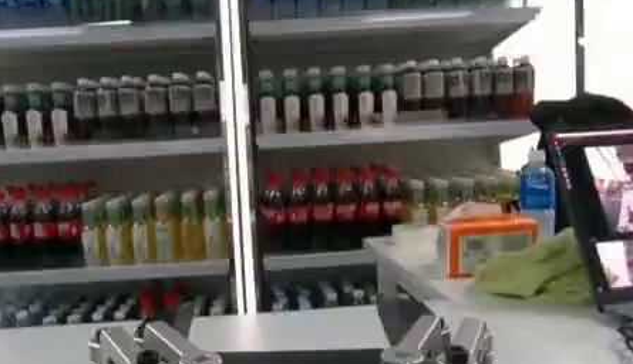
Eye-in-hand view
Report the point-to-point distance between pixel <127, 272> and pixel <499, 349>. I need it in meters. -> 1.10
What's the camera's distance to pixel <93, 192> in meters? -> 1.49
For my depth test, please say which of pixel <24, 134> and pixel <499, 349> is the farther object. -> pixel <24, 134>
